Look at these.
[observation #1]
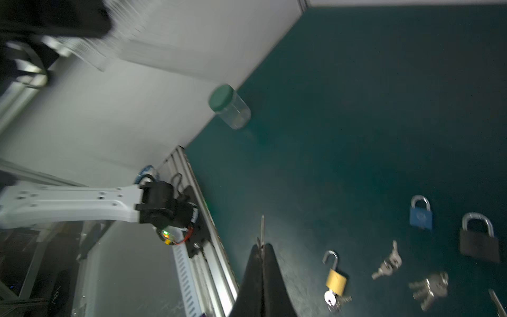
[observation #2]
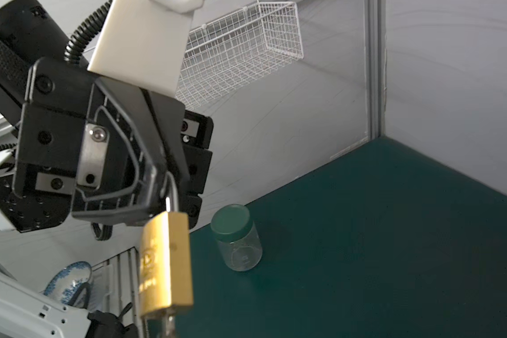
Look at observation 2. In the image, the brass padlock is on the left.
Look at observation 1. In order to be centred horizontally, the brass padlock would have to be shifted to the left.
